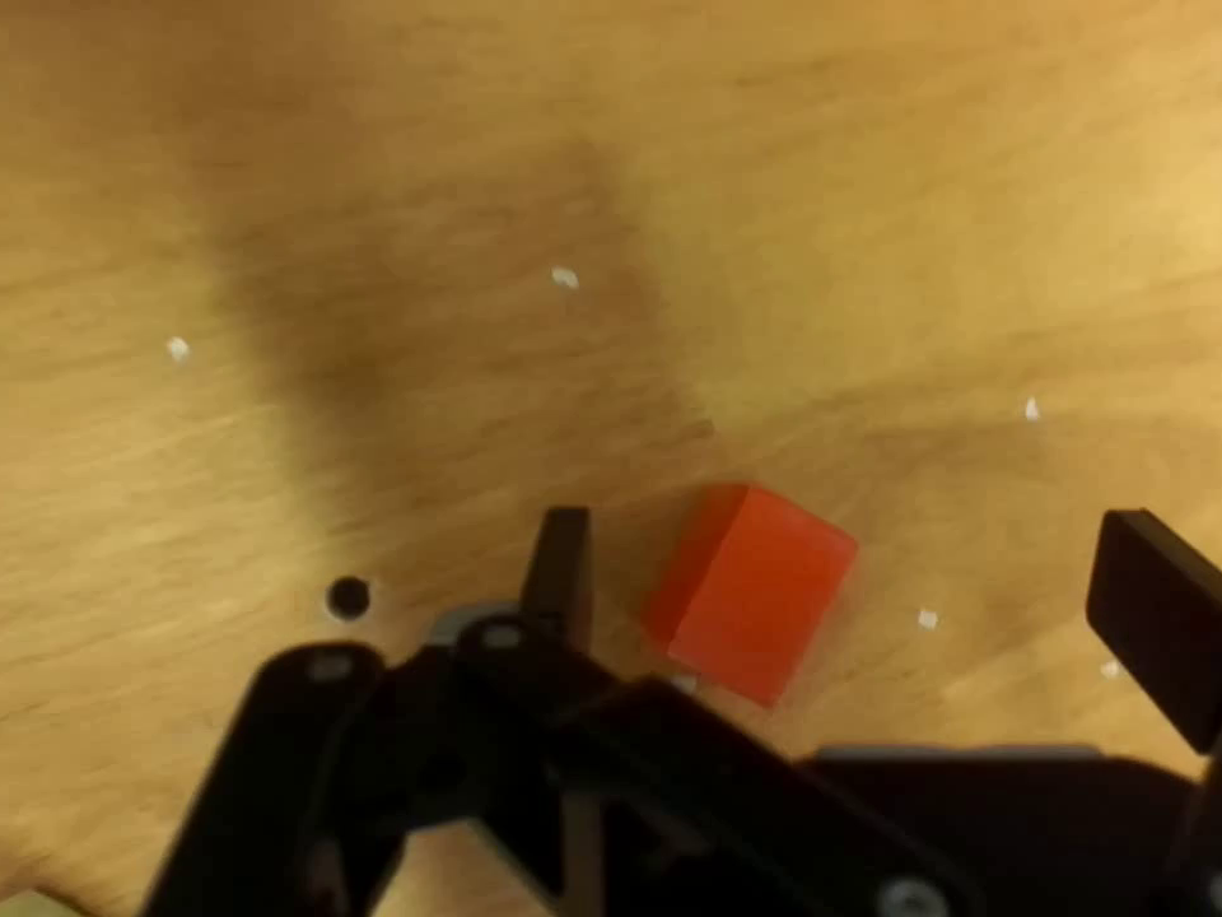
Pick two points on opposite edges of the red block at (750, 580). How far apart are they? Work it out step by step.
Actual span ~ 3.9 cm
Endpoints: (704, 680), (788, 500)
Span in the image = sqrt((788 - 704)**2 + (680 - 500)**2) = 199 px
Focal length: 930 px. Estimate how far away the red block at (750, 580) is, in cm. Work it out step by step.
Distance from the camera = focal length * actual span / span in the image = 930 * 3.9 / 199 = 18.2 cm
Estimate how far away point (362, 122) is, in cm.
20.4
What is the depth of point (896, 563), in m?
0.223
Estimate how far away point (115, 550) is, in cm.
19.4
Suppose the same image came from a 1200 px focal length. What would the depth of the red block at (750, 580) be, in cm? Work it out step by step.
Distance from the camera = focal length * actual span / span in the image = 1200 * 3.9 / 199 = 23.5 cm
